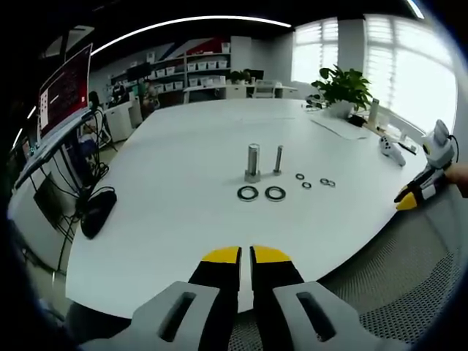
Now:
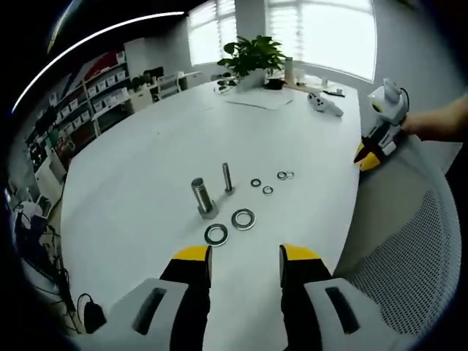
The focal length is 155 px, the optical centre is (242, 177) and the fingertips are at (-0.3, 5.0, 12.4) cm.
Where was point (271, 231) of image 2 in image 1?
[293, 212]
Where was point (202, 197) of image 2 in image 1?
[252, 158]
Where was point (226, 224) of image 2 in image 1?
[259, 190]
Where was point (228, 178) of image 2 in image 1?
[279, 160]
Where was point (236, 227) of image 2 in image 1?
[267, 196]
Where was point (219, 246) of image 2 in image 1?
[246, 202]
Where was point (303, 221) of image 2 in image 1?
[323, 220]
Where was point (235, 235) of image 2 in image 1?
[263, 200]
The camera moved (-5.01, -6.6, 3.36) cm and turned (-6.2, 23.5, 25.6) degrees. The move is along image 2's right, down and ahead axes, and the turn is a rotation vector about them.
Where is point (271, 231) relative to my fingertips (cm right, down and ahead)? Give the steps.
Same point in image 1: (293, 212)
Lens distortion: small
Without the rotation = (293, 212) rotated by (6.2, -23.5, -25.6) degrees = (235, 183)
Shift in y = 183 − 231 = -48 px
Pixels from centre = 183 − 177 = 6 px
Depth = (focal length × move down − pixels from centre × move ahead) ÷ shift = (155 × (-6.6) − 6 × 3.36) ÷ (-48) = (-1023 − 20.16) ÷ (-48) = -1043.16 ÷ (-48) = 21.7 cm
Right of the camera ≈ 4.3 cm
Down from the camera ≈ 7.9 cm
From the fingertips = (right, down, depth) − fingertips = (4.3, 7.9, 21.7) − (-0.3, 5.0, 12.4) = (4.6, 2.9, 9.3) cm
Is that point where the fingertips would close? no
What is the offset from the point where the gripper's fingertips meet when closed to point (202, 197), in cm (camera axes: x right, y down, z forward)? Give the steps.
Same point in image 1: (252, 158)
Lens distortion: small
Without the rotation = (252, 158) rotated by (6.2, -23.5, -25.6) degrees = (173, 151)
Shift in y = 151 − 197 = -46 px
Pixels from centre = 151 − 177 = -26 px
Depth = (focal length × move down − pixels from centre × move ahead) ÷ shift = (155 × (-6.6) − (-26) × 3.36) ÷ (-46) = (-1023 − (-87.36)) ÷ (-46) = -935.64 ÷ (-46) = 20.3 cm
Right of the camera ≈ -5.5 cm
Down from the camera ≈ 2.6 cm
From the fingertips = (right, down, depth) − fingertips = (-5.5, 2.6, 20.3) − (-0.3, 5.0, 12.4) = (-5.2, -2.4, 7.9) cm
Is that point where the fingertips would close? no
